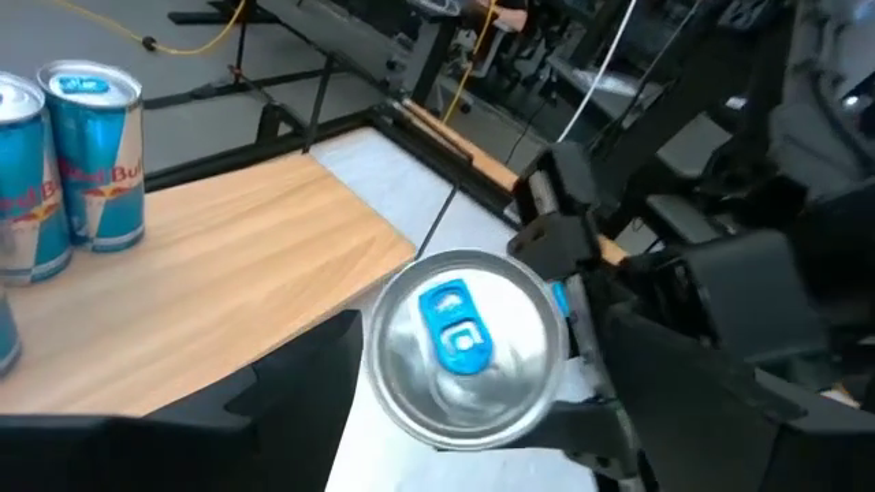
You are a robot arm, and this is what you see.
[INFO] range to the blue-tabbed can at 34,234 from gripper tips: 33.4 cm.
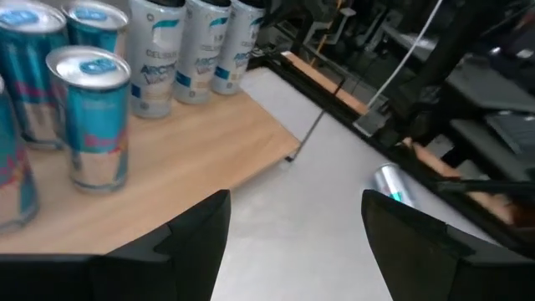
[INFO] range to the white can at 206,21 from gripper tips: 29.4 cm.
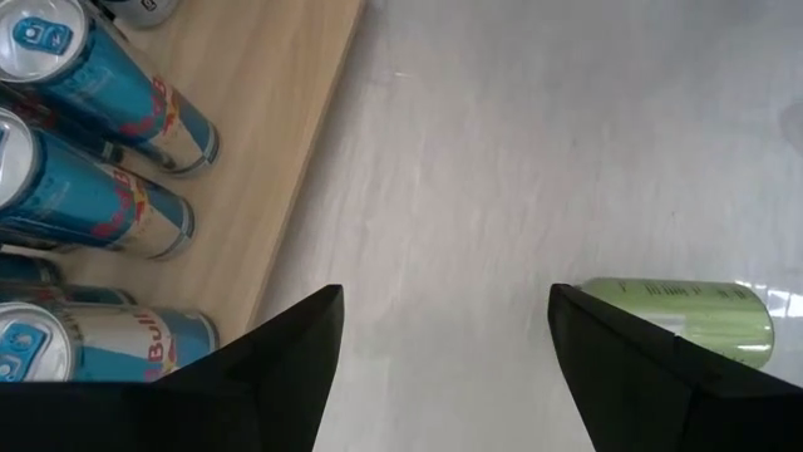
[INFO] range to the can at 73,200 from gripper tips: 18.9 cm.
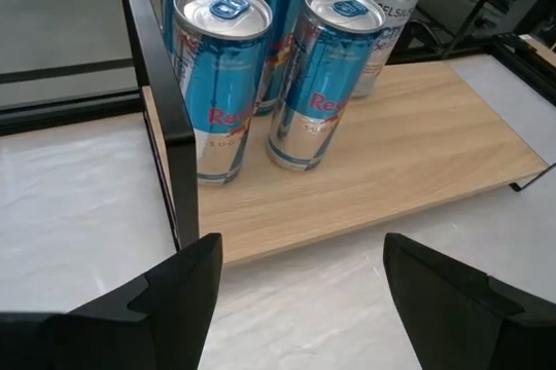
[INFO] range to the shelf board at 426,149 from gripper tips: 28.1 cm.
